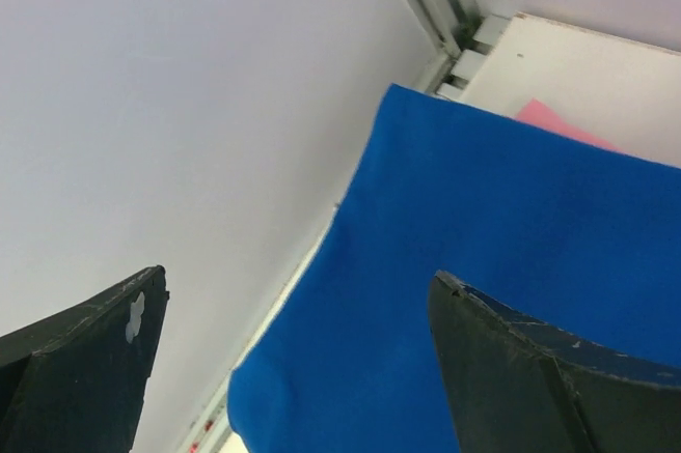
what's the forward distance to the blue cloth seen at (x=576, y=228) from the fingertips along the tool axis
a) 47 mm
b) 153 mm
c) 85 mm
a) 47 mm
How far across, left or right, is the blue cloth from the jaws?
a) left 129 mm
b) right 129 mm
b) right 129 mm
